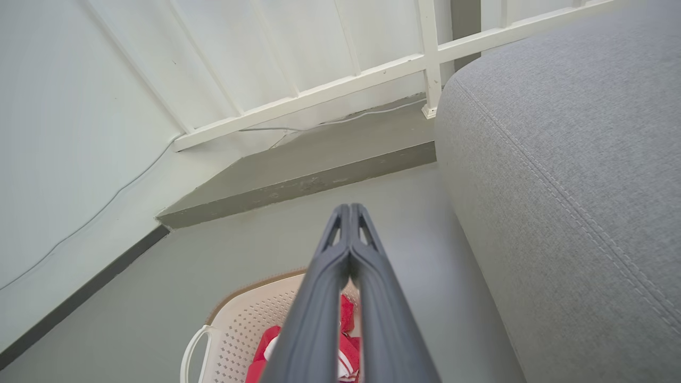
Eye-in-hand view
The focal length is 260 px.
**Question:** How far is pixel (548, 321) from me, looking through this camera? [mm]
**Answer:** 216

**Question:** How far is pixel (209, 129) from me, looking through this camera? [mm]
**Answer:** 846

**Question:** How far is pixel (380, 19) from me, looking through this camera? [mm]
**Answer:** 843

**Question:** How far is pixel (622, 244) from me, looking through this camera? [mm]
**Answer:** 166

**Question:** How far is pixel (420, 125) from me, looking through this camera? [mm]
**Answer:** 803

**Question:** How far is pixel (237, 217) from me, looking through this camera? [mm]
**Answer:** 890

